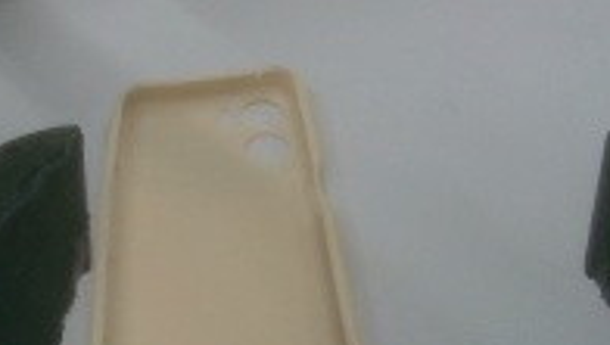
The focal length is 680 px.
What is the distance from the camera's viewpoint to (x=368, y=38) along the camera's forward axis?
0.324m

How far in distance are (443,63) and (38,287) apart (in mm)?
256

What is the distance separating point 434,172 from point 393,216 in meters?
0.027

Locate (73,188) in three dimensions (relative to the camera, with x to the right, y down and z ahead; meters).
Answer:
(-0.031, 0.002, 0.090)

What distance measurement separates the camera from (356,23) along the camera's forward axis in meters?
0.332

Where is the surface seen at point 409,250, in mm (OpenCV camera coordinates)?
(36, 27, 242)

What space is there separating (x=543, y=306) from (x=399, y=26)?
0.517ft

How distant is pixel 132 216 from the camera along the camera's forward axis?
0.832 feet

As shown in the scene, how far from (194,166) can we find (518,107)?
0.138m

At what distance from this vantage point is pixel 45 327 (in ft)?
0.270

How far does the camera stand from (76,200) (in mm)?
91

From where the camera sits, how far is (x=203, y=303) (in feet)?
0.750

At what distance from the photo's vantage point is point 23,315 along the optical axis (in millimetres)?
76

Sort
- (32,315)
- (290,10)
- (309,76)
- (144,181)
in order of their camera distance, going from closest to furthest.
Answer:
1. (32,315)
2. (144,181)
3. (309,76)
4. (290,10)

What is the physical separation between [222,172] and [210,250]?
3.7 cm

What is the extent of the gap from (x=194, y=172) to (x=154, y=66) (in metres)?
0.074

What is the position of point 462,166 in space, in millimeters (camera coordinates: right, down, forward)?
(61, -3, 268)

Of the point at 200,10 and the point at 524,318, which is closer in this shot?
the point at 524,318

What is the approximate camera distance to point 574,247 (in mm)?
241

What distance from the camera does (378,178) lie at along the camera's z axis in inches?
10.40

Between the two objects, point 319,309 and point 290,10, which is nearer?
point 319,309

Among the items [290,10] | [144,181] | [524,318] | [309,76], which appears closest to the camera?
[524,318]

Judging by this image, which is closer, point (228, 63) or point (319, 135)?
point (319, 135)
